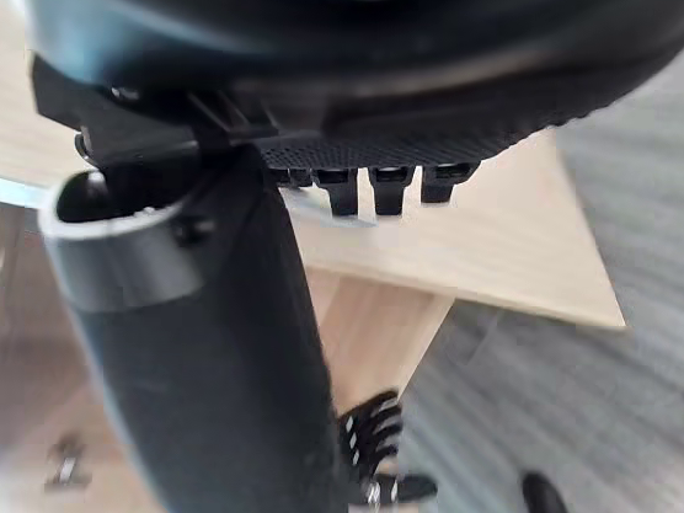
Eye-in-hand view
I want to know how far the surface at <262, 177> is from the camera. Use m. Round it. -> It's about 0.06 m away.
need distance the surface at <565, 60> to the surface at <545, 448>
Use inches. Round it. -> That's roughly 33 in.
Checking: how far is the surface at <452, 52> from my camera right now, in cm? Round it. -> Somewhere near 4 cm.
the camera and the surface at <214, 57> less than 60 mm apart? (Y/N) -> Y.
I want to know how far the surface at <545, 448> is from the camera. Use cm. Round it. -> Close to 69 cm.
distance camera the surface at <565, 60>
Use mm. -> About 45 mm.
